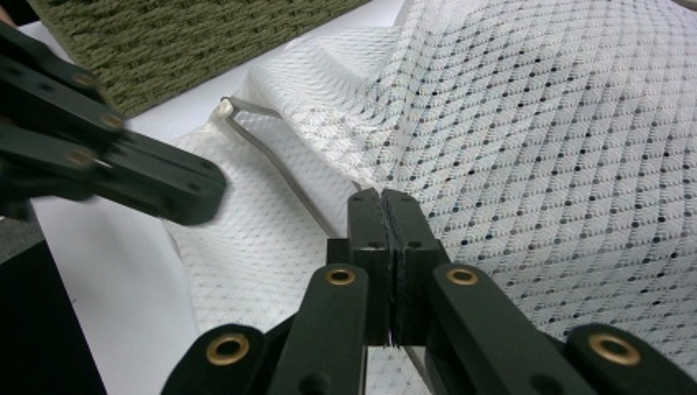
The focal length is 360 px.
### So how far away from us is pixel (147, 168) in this picture?
12.1 cm

### Which one is closer to the lens, pixel (36, 148) or pixel (497, 293), in this image?
pixel (497, 293)

### Distance of pixel (147, 168) relative to pixel (395, 239)?
8.9 cm

